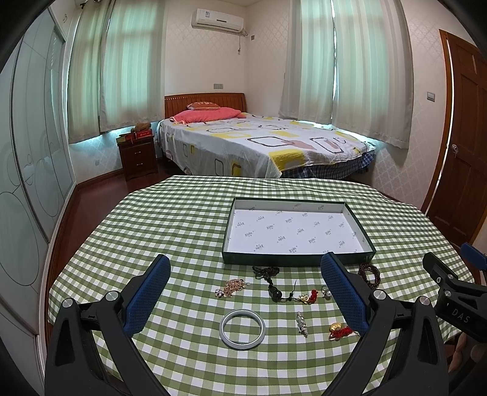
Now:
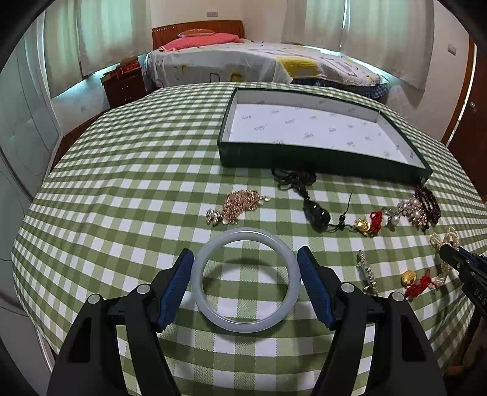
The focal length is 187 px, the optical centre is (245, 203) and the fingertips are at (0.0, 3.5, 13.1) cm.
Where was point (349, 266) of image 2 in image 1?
[292, 319]
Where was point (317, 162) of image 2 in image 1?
[280, 262]
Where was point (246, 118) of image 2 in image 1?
[240, 224]
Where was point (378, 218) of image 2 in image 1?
[314, 294]
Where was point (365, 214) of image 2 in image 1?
[308, 291]
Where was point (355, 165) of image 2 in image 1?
[307, 261]
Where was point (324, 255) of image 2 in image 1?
[276, 314]
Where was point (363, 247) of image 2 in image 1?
[302, 310]
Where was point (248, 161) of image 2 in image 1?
[239, 261]
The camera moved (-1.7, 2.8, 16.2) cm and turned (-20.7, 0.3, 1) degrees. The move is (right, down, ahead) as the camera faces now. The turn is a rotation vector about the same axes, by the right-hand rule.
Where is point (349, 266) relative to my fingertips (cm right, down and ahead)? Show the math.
Match in image 1: (292, 319)
Lens distortion: too large to triangulate
Depth ≈ 13.9 cm
Right of the camera ≈ 9.1 cm
Down from the camera ≈ 5.5 cm
From the fingertips = (right, down, depth) − fingertips = (9.1, 5.5, 13.9) − (0.0, 3.5, 13.1) = (9.1, 2.0, 0.8) cm
Between the fingers? no
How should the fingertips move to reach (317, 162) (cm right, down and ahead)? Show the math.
Match in image 1: (280, 262)
Lens distortion: too large to triangulate
Depth ≈ 19.9 cm
Right of the camera ≈ 8.2 cm
Down from the camera ≈ -4.7 cm
From the fingertips = (right, down, depth) − fingertips = (8.2, -4.7, 19.9) − (0.0, 3.5, 13.1) = (8.2, -8.2, 6.8) cm
Between the fingers? no
